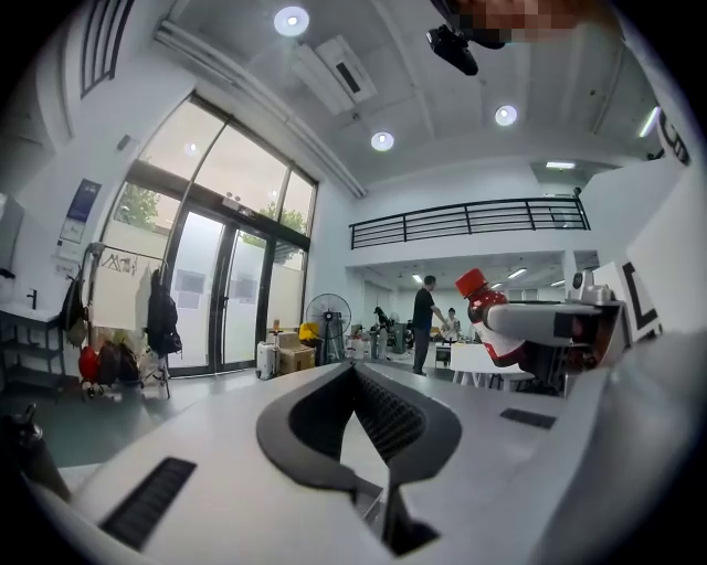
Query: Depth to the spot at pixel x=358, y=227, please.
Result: 4.74m
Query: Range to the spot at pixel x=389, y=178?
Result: 4.49m
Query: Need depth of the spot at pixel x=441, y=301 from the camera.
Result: 6.30m
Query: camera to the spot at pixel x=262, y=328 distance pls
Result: 2.71m
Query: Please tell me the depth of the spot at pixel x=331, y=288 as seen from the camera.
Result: 4.02m
